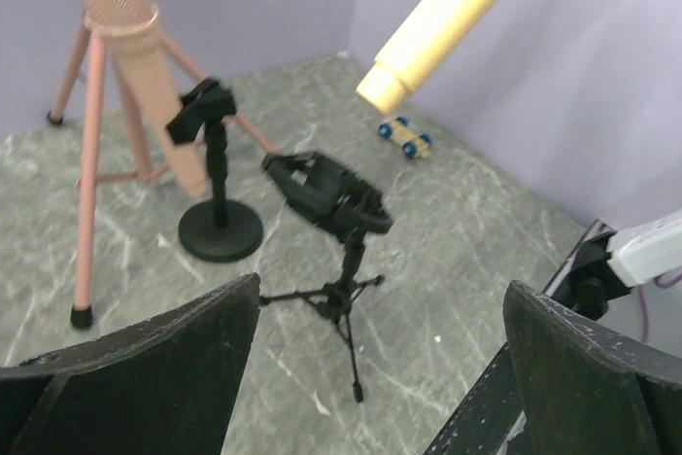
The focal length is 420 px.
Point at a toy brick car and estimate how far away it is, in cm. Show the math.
Location: (415, 143)
Endpoints: (386, 120), (428, 154)
Size in the image = √((428 - 386)² + (154 - 120)²) = 54 px
Real size ≈ 11.0 cm
Depth = focal length × real size / size in the image = 420 × 11.0 / 54 = 85.6 cm
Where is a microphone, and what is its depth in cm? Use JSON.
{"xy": [122, 19], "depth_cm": 30.6}
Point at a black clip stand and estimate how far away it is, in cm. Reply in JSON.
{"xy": [220, 224], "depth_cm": 56.2}
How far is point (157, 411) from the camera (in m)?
0.086
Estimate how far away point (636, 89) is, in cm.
69.2
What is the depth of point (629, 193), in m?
0.780
